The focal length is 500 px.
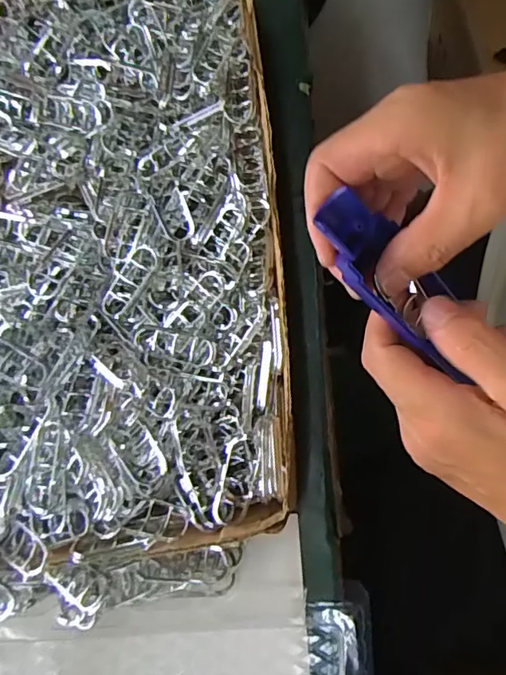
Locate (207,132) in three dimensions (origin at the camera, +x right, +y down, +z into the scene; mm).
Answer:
(-26, -152, 379)

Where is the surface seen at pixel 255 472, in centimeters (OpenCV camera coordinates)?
(0.8, 8.2, 32.1)

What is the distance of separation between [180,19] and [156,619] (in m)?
0.422

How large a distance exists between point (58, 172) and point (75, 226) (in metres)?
0.051

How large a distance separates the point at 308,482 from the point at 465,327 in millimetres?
182

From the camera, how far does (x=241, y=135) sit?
1.231 ft

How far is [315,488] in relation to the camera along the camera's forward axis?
0.349m

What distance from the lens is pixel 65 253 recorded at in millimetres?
382

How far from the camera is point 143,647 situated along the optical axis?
34.9 centimetres

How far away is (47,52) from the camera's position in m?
0.421

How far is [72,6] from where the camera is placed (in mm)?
419

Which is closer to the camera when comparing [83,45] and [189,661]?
[189,661]

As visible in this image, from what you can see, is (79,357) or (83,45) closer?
(79,357)

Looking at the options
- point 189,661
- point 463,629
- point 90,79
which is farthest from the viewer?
point 463,629

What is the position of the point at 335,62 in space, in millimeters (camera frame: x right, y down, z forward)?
(143, -451, 786)

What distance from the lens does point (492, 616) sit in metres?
0.462

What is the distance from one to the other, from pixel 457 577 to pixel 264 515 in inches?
11.75

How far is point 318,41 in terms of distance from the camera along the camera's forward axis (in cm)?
78.2

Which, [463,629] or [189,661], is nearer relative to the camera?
[189,661]

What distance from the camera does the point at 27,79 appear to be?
0.422m

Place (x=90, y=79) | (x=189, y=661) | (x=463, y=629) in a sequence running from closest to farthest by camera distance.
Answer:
1. (x=189, y=661)
2. (x=90, y=79)
3. (x=463, y=629)

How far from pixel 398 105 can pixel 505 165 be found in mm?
51

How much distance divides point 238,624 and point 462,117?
302 mm
